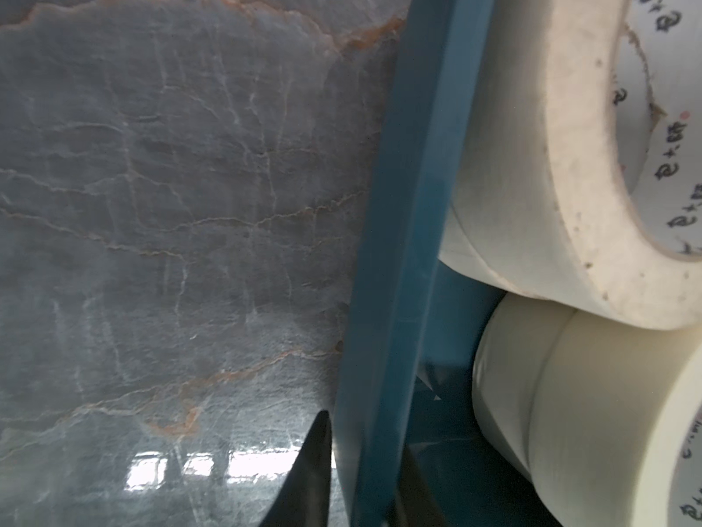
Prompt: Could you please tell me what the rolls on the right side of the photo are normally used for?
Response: Sticking or masking things

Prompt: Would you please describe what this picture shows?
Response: Off-white rolls of tape sit in a blue container on a shiny grey marble-patterned surface, with dark gripper tips at the bottom edge.

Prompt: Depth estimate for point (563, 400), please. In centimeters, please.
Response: 10.3 cm

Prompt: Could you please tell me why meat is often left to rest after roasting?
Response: Resting helps the meat keep more of its juices when it is sliced.

